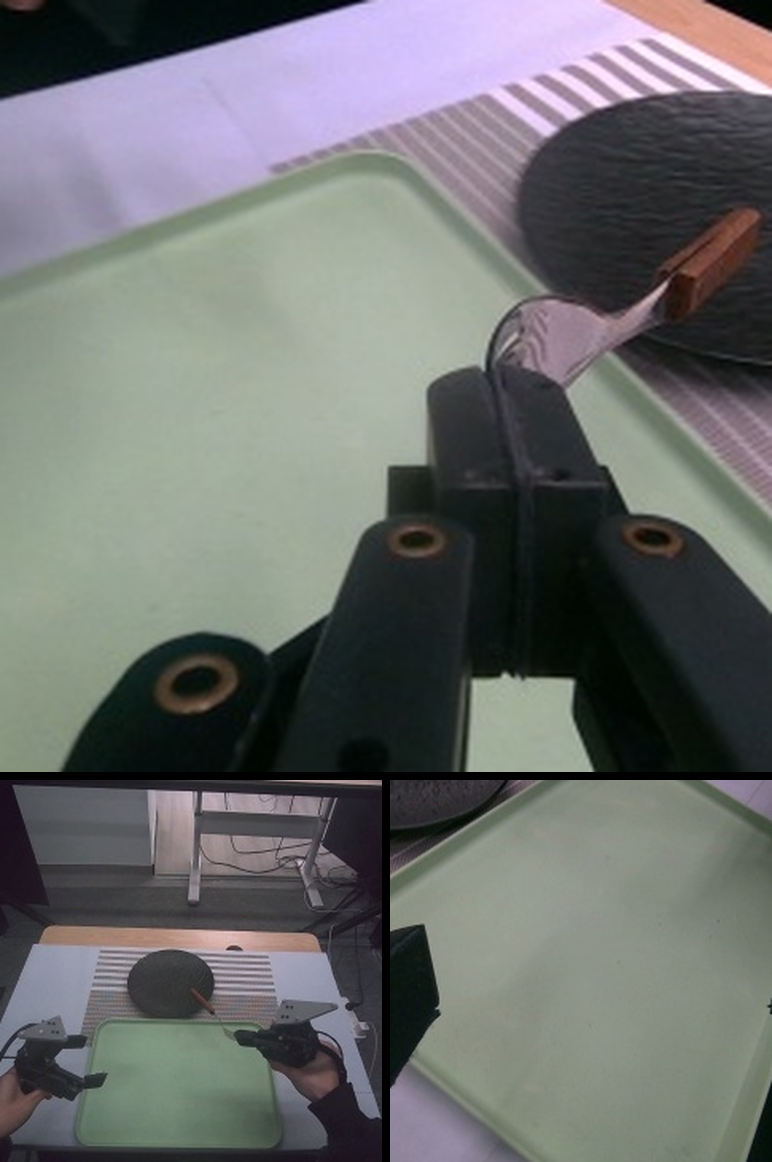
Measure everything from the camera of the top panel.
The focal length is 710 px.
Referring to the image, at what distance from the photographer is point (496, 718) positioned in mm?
209

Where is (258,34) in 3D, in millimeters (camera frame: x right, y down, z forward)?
(-95, -264, 535)

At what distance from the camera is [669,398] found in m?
0.279

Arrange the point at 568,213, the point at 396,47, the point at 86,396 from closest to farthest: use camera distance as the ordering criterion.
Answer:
the point at 86,396 → the point at 568,213 → the point at 396,47

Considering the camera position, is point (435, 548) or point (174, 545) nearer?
point (435, 548)

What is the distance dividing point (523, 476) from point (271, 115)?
16.95 inches

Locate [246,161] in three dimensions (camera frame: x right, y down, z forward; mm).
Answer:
(-83, -135, 430)

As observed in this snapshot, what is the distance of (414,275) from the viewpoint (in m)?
0.342

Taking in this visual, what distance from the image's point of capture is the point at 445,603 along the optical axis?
6.3cm

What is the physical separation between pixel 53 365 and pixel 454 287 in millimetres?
186

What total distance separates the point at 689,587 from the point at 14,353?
1.115ft

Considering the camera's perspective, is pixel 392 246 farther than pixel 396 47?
No

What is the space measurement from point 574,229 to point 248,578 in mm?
214

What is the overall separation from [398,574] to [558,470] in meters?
0.026

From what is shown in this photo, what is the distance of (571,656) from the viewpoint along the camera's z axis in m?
0.080

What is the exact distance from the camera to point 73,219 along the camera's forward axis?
0.407m

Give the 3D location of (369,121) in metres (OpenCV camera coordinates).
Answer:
(-0.010, -0.165, 0.443)

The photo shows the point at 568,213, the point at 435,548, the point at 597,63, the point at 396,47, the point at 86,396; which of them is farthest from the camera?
the point at 396,47

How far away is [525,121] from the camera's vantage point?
424 mm

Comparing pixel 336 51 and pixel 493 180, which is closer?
pixel 493 180

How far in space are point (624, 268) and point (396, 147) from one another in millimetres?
170

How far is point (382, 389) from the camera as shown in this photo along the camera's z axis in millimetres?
298

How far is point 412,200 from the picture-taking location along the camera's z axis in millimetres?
381
